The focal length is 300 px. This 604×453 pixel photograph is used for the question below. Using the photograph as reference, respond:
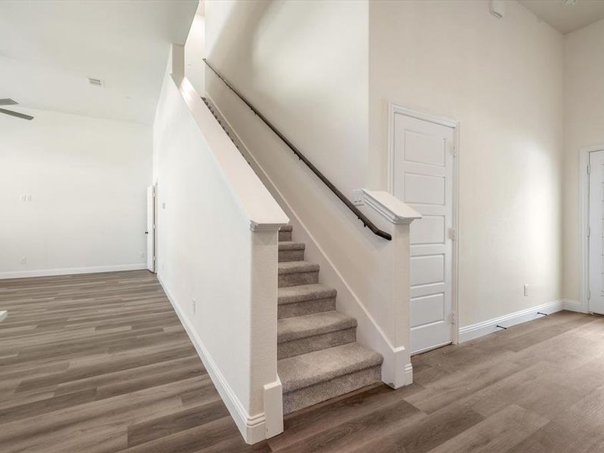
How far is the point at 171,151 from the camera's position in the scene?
405cm

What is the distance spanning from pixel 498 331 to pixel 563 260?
6.12 feet

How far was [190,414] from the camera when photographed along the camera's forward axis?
6.04 feet

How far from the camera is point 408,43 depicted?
2.63 meters

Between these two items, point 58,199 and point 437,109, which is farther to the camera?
point 58,199

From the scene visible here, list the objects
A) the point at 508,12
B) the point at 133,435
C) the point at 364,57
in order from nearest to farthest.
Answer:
the point at 133,435, the point at 364,57, the point at 508,12

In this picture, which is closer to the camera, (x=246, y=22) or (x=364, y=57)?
(x=364, y=57)

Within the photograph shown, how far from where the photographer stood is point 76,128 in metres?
6.33

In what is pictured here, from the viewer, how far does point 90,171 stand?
21.2 feet

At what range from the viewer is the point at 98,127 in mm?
6560

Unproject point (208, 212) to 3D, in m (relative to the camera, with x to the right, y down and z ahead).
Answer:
(-0.73, -0.11, 2.28)

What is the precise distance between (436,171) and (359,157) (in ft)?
2.98

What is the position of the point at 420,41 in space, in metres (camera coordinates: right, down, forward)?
(1.07, -1.68, 2.73)

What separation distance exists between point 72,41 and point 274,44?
2698 millimetres

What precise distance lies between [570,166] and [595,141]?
0.38 metres

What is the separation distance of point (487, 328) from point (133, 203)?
7.26 metres

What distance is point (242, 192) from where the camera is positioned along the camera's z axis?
5.50 feet

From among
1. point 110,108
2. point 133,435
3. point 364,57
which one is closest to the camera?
point 133,435

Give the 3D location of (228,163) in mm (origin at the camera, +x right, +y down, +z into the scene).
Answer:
(-491, -417, 1931)

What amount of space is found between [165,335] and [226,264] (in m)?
1.75

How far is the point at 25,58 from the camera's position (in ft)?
13.3

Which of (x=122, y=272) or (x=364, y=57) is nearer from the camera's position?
(x=364, y=57)

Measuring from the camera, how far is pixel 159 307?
13.0 feet
